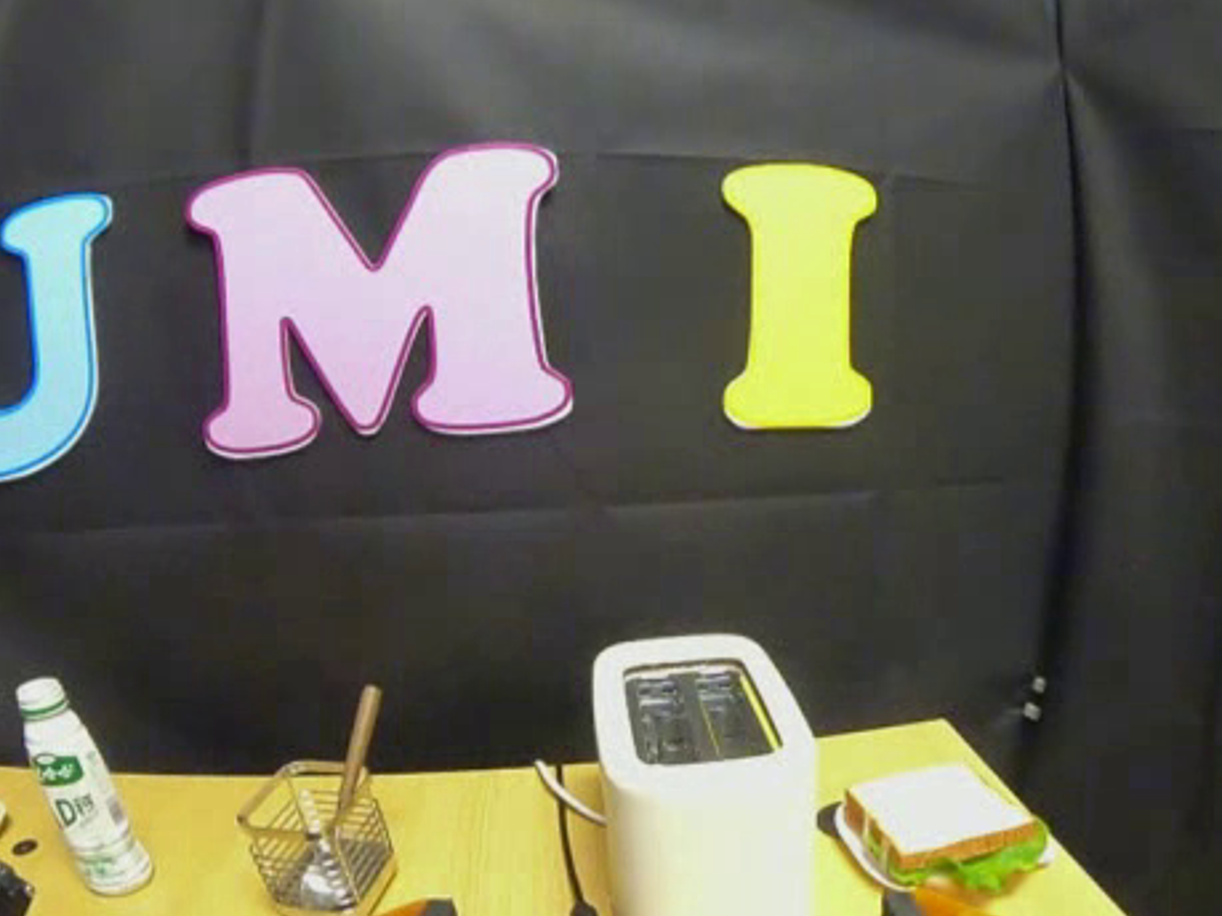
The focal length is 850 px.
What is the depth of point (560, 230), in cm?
84.5
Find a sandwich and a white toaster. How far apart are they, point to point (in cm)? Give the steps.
Sandwich: pixel (938, 826), depth ≈ 54.0 cm
White toaster: pixel (701, 728), depth ≈ 53.5 cm
Difference in the image plane ≈ 18.9 cm
Depth difference = 54.0 - 53.5 = 0.5 cm
Straight-line distance = √(difference in the image plane² + depth difference²) = √(18.9² + 0.5²) = 18.9 cm
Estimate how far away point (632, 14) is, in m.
0.819
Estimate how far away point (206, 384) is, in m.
0.783
